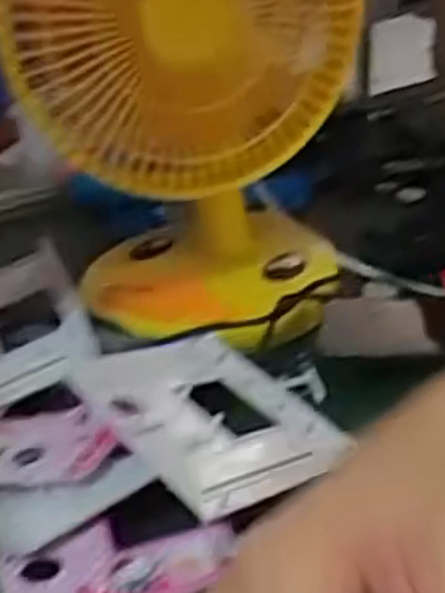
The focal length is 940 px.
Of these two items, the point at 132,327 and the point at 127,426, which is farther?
the point at 132,327

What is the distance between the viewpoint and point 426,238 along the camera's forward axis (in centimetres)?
75.2

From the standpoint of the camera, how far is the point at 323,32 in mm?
588

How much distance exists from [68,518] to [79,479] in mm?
26

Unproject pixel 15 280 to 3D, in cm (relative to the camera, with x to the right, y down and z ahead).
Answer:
(-14.5, -1.0, 67.6)

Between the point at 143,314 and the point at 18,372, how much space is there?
0.342 ft

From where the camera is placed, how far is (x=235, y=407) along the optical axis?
557 mm

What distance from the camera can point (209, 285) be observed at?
0.695m

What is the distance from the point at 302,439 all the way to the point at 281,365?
103mm

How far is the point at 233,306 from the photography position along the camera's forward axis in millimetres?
664

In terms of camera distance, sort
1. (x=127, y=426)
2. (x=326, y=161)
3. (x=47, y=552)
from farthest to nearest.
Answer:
(x=326, y=161) → (x=127, y=426) → (x=47, y=552)

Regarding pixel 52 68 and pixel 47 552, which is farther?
pixel 52 68

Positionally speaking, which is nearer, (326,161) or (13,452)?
(13,452)

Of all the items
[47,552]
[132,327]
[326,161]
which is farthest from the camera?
[326,161]

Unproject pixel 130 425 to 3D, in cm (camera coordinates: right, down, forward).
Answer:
(-5.0, 7.0, 51.3)

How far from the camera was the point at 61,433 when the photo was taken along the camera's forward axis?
1.761 ft

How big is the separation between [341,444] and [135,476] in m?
0.122

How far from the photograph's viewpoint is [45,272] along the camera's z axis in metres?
0.667

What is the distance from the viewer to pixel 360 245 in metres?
0.740

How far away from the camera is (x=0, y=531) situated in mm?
482

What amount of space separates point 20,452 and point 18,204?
1.456 ft

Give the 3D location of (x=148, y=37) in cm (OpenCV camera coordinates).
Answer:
(-4.8, -16.9, 64.1)

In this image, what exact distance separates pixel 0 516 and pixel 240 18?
1.171ft
